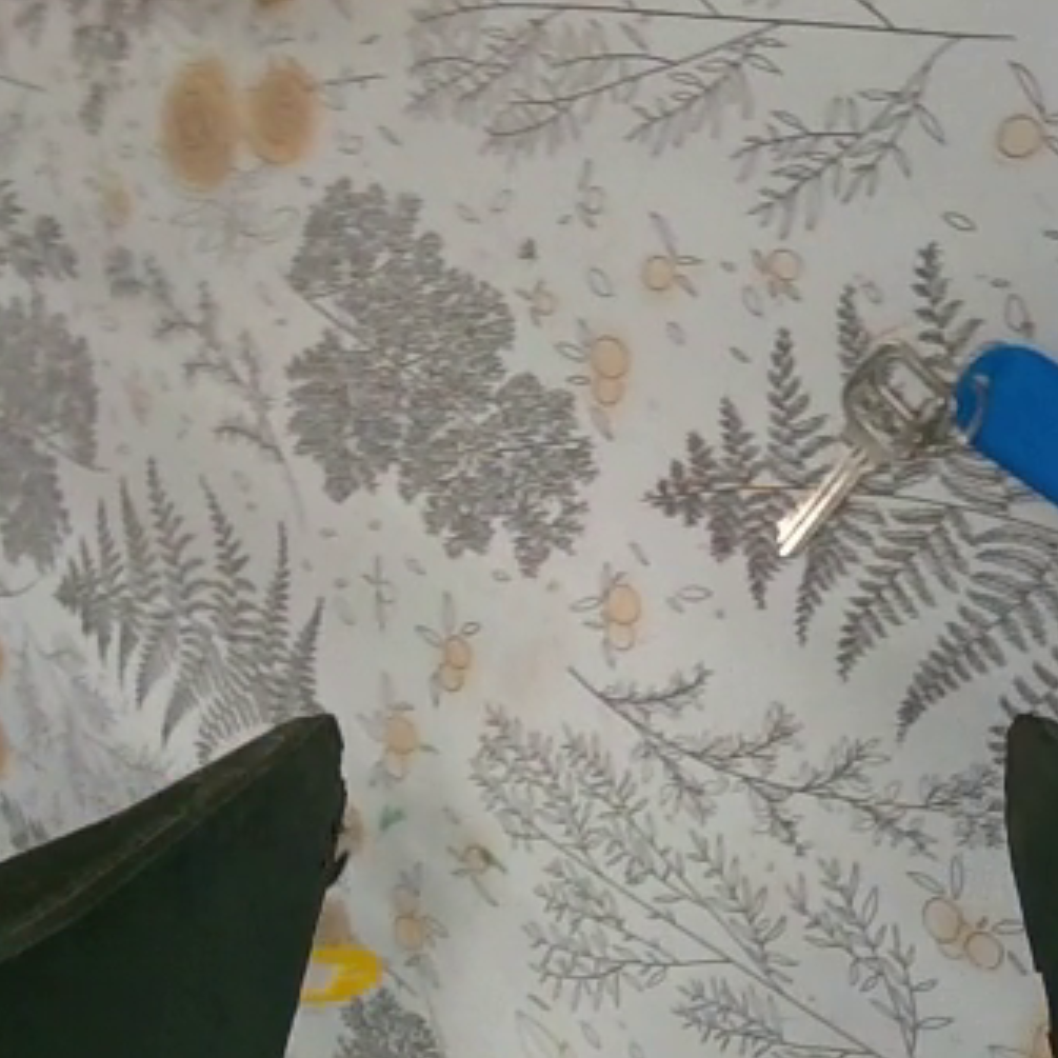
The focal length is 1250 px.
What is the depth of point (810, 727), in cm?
27.9
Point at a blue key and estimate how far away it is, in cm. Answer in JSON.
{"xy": [1034, 415], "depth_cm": 23.5}
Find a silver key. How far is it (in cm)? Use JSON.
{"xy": [892, 421], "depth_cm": 25.8}
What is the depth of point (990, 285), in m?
0.242
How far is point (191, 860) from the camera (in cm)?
10.3
